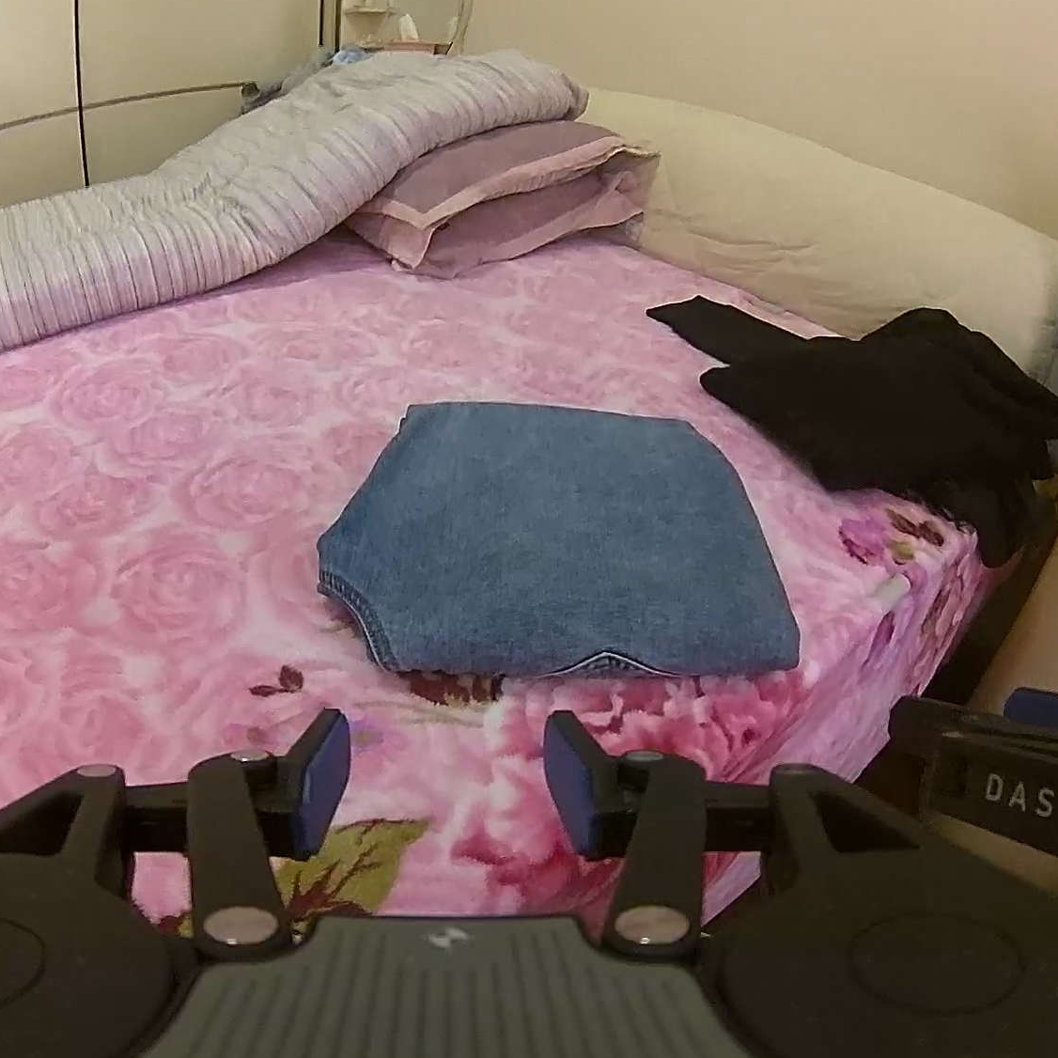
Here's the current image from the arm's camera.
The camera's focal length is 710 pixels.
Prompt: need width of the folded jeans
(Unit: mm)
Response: 285 mm

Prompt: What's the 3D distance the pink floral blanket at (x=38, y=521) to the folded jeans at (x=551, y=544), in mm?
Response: 400 mm

